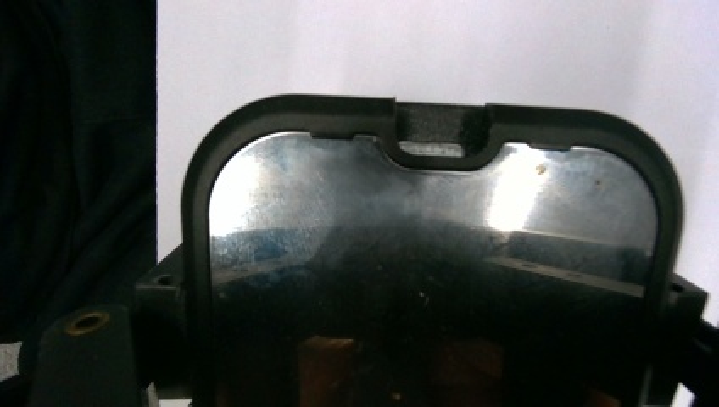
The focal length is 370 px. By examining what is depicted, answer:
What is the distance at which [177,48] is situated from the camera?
0.466 ft

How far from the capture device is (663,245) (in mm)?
63

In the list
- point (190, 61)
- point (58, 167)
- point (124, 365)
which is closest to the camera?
point (124, 365)

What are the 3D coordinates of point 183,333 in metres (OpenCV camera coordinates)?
(-0.033, 0.025, 0.070)

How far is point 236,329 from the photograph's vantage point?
6.8 cm

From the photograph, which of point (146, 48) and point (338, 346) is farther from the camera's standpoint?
point (146, 48)

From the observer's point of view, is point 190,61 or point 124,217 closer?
point 190,61

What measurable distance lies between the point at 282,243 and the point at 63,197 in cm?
24.0

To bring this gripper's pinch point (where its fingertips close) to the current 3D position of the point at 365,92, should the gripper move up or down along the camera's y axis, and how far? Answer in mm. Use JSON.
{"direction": "up", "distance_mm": 49}

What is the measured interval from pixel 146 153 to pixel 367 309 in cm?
22.6

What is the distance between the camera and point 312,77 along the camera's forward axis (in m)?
0.142

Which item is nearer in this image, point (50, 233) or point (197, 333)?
point (197, 333)

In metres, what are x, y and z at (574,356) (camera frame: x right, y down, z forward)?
(0.040, 0.028, 0.068)

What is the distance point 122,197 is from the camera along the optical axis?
238mm

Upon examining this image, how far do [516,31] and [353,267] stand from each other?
4.81 inches

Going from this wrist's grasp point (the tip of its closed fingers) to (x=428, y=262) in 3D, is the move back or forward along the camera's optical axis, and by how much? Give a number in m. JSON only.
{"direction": "back", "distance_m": 0.047}

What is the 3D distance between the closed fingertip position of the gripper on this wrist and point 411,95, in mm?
58

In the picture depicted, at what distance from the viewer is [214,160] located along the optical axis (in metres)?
0.064

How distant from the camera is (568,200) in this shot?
0.064 metres

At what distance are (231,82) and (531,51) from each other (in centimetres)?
11.6

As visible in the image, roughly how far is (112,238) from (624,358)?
273 millimetres

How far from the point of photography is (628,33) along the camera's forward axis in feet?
0.455

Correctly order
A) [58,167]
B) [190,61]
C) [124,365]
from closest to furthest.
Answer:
[124,365], [190,61], [58,167]

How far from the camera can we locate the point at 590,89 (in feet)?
0.464

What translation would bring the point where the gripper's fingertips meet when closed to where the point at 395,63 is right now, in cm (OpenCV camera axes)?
(0.5, -6.0, 2.9)

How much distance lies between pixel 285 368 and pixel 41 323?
27.3 centimetres

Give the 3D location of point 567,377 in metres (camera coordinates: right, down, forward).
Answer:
(0.039, 0.032, 0.068)
